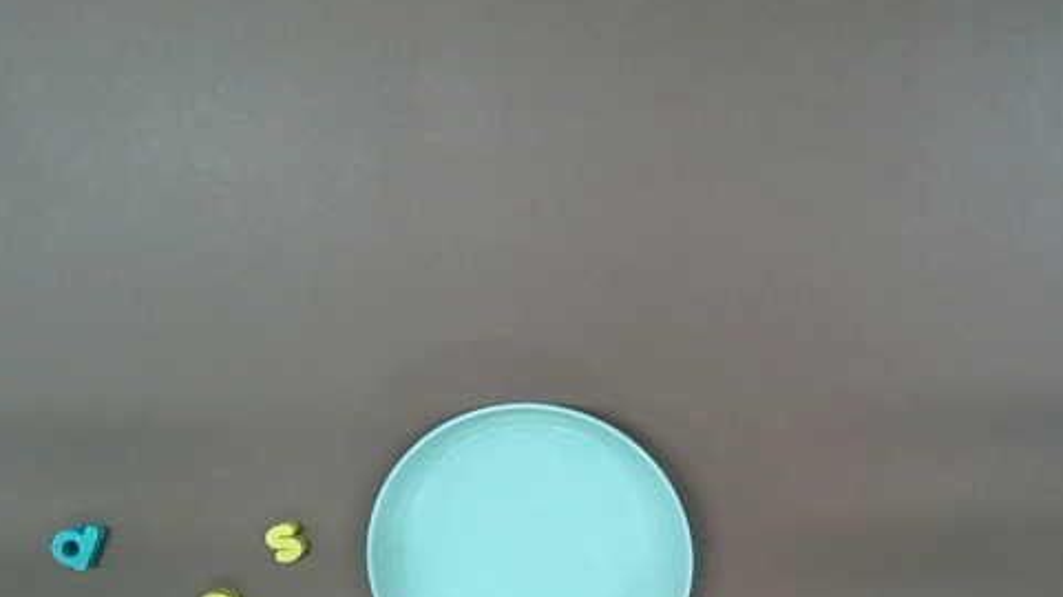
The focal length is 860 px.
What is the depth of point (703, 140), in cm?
49.3
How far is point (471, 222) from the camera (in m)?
0.502
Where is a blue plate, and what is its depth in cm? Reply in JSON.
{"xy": [529, 533], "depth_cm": 53.8}
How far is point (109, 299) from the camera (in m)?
0.511
